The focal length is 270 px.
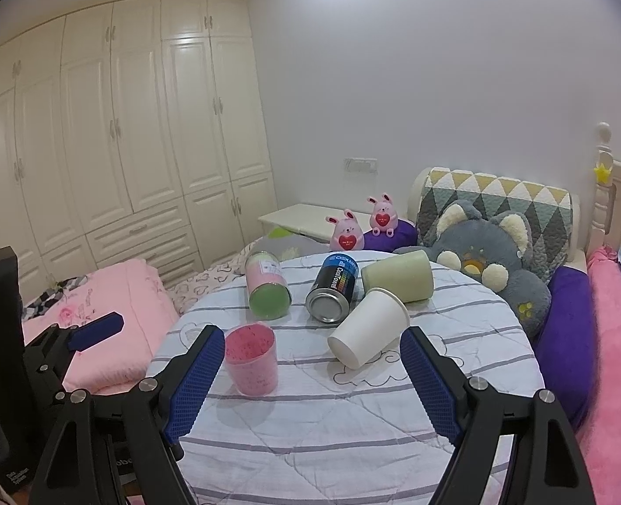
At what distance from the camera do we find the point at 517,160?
2.767ft

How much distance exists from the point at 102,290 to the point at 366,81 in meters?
1.705

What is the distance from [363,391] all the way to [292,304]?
21.4 cm

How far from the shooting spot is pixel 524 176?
846 millimetres

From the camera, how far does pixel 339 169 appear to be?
169.2 centimetres

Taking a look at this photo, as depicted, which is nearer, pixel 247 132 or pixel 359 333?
pixel 359 333

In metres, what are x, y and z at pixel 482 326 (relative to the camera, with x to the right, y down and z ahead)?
(0.250, 0.106, 0.323)

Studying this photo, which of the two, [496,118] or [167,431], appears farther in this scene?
[496,118]

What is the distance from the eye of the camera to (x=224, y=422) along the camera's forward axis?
24.9 centimetres

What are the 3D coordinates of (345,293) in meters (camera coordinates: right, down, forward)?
(0.050, 0.059, 0.384)

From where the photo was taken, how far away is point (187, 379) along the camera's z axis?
7.8 centimetres

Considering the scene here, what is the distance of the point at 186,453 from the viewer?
0.675ft

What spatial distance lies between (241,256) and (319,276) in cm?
140.8

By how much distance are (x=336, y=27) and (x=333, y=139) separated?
0.767 metres

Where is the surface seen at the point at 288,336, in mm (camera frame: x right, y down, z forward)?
(-32, 123, 383)

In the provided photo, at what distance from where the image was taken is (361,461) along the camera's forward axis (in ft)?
0.626

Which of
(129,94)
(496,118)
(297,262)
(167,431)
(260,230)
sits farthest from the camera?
(260,230)

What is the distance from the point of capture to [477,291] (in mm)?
398

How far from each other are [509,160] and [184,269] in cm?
218.7

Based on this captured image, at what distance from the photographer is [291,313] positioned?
43.3 centimetres

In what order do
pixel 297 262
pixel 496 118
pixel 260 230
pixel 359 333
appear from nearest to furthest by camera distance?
1. pixel 359 333
2. pixel 297 262
3. pixel 496 118
4. pixel 260 230

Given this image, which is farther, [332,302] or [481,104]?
[481,104]

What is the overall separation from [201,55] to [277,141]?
996 millimetres
